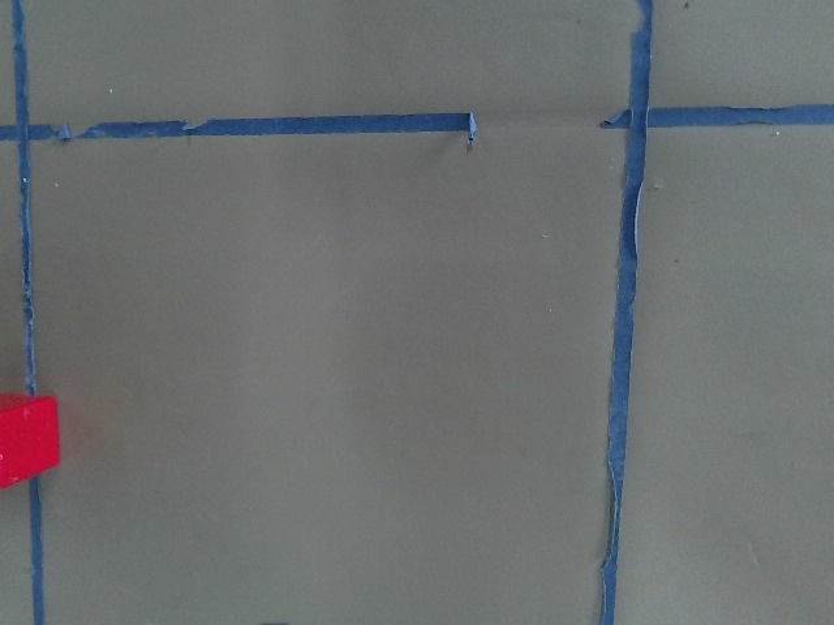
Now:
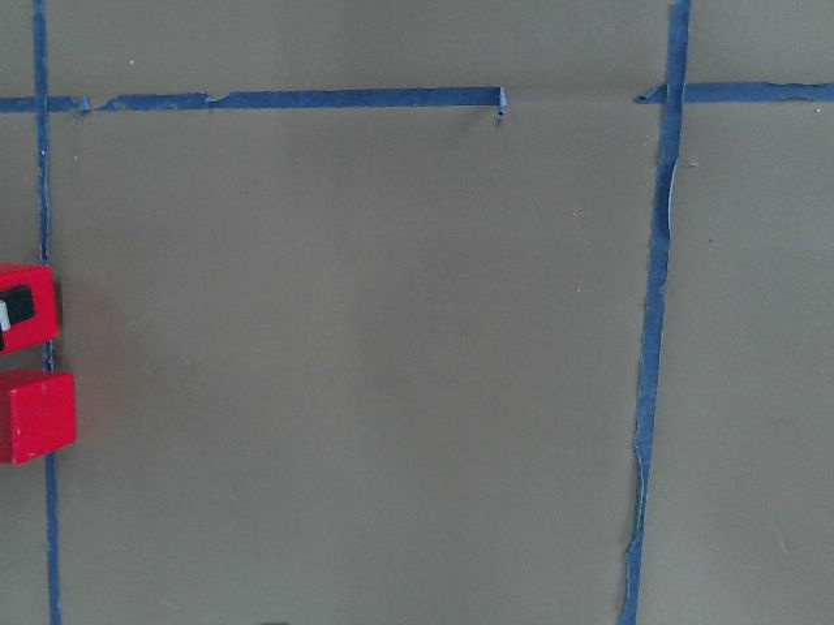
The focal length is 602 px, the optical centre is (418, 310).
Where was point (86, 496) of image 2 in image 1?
[70, 519]
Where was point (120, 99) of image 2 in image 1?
[100, 127]
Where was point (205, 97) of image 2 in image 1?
[183, 124]
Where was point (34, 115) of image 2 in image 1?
[15, 143]
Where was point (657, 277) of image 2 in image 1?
[625, 297]
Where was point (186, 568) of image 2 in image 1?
[170, 589]
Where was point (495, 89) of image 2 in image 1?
[465, 115]
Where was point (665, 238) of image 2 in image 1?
[632, 259]
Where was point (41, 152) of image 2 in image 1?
[22, 180]
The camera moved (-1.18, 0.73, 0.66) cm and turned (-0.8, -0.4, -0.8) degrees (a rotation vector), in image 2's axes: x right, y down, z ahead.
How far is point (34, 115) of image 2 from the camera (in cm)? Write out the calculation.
In image 1: (15, 143)
Lens distortion: small
Without the rotation = (15, 143) rotated by (0.8, 0.4, 0.8) degrees = (22, 129)
Disparity in y = 129 - 115 = 14 px
Pixels from centre = 129 - 310 = -181 px
Depth = (focal length * move down - pixels from centre * move ahead) / disparity = (602 * 0.73 - (-181) * 0.66) / 14 = (439.46 - (-119.46)) / 14 = 558.92 / 14 = 39.9 cm
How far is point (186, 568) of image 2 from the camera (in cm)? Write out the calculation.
In image 1: (170, 589)
Lens distortion: small
Without the rotation = (170, 589) rotated by (0.8, 0.4, 0.8) degrees = (173, 575)
Disparity in x = 173 - 186 = -13 px
Pixels from centre = 173 - 418 = -245 px
Depth = (focal length * move right - pixels from centre * move ahead) / disparity = (602 * (-1.18) - (-245) * 0.66) / (-13) = (-710.36 - (-161.7)) / (-13) = -548.66 / (-13) = 42.2 cm
